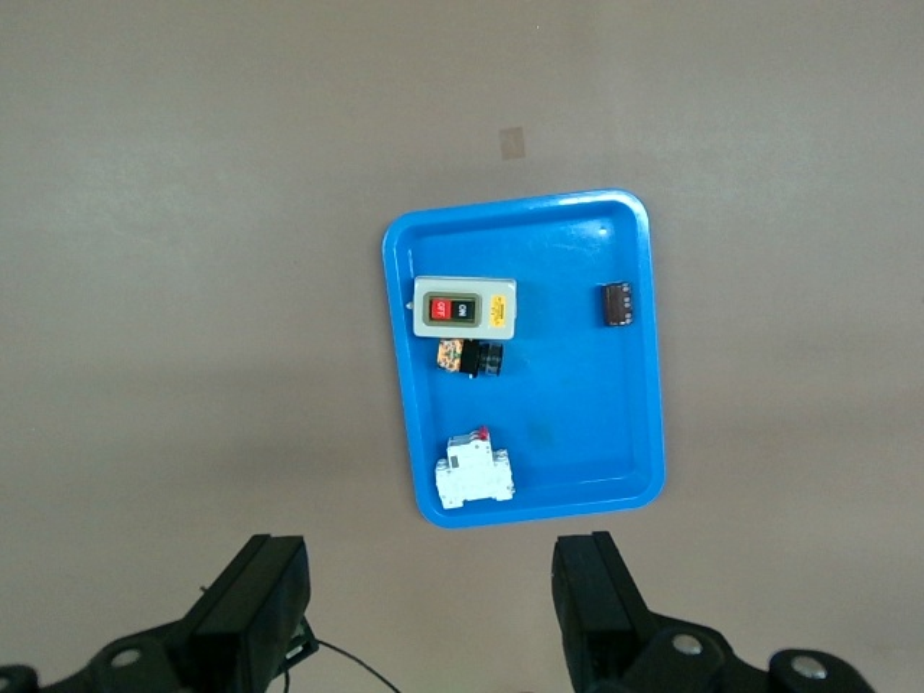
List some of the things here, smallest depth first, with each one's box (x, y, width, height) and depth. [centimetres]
white circuit breaker: [435, 426, 80, 84], 57.4 cm
blue plastic tray: [383, 191, 281, 337], 60.2 cm

